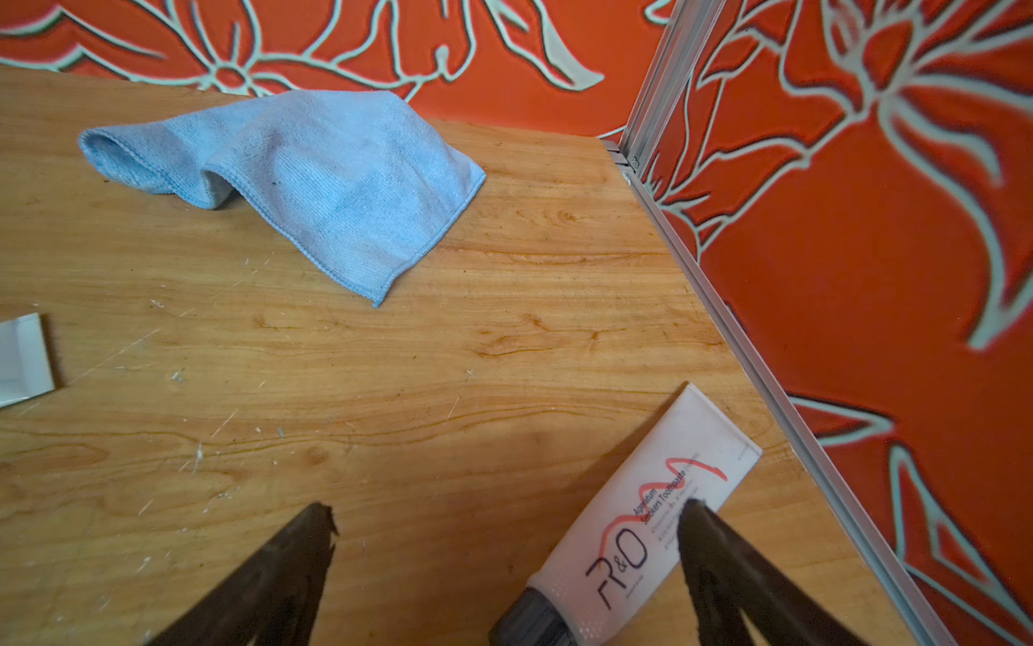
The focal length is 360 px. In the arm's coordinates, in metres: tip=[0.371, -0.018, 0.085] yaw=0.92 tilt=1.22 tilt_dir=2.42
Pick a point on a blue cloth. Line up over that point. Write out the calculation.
Blue cloth: pixel (346, 171)
Spot straight below the gripper: (475, 576)
Gap right in the picture ~ -0.111 m
Gap up in the picture ~ 0.217 m
Picture right, in the arm's axes = (cos(yaw), sin(yaw)) = (cos(0.92), sin(0.92)) = (0.606, 0.796)
Picture up, in the arm's axes = (-sin(yaw), cos(yaw)) = (-0.796, 0.606)
Move = gap right * picture right + gap up * picture up = -0.111 * (0.606, 0.796) + 0.217 * (-0.796, 0.606) = (-0.240, 0.043) m
Target = tip + move = (0.371, -0.018) + (-0.240, 0.043) = (0.131, 0.025) m
Length of the move = sqrt((-0.240)**2 + 0.043**2) = 0.244 m
Already lined up (within 0.02 m)? 0.244 >= 0.02, so no
